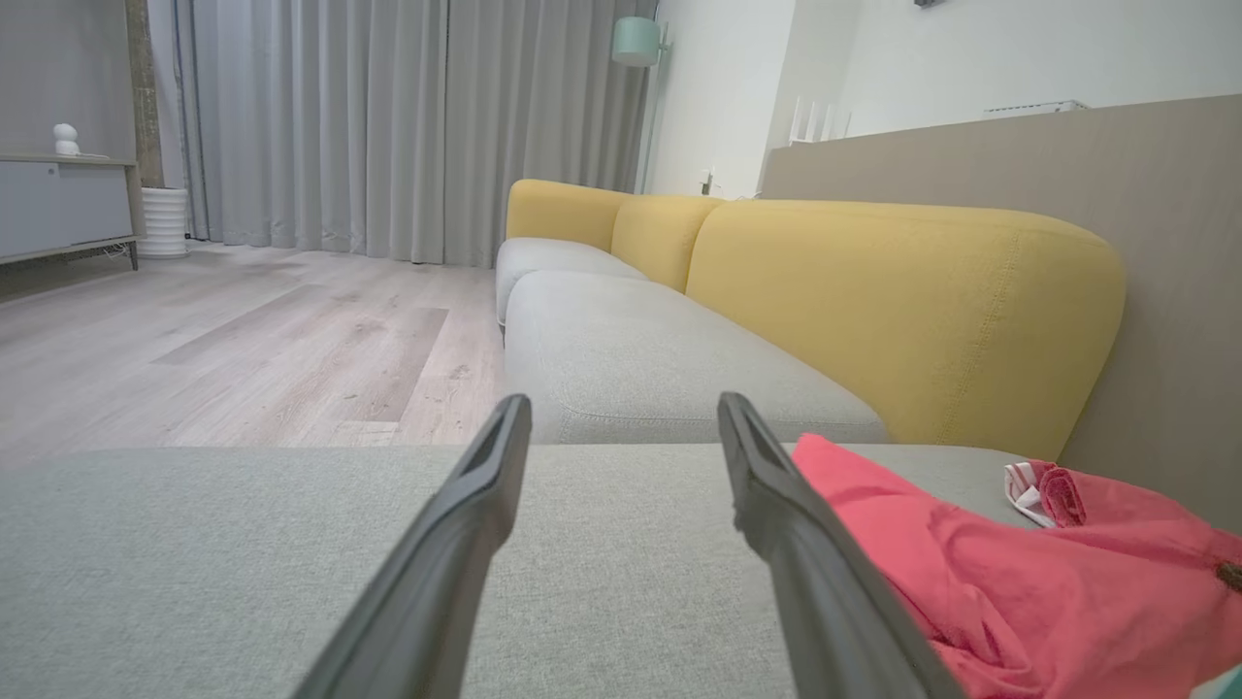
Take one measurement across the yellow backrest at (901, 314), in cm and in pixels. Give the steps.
Real size: about 40.7 cm
Edges: (889, 430), (914, 206)
Size in pixels = sqrt((914 - 889)^2 + (430 - 206)^2) = 225 px
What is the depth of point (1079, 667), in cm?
20.0
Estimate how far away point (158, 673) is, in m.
0.183
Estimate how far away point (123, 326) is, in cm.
143.3
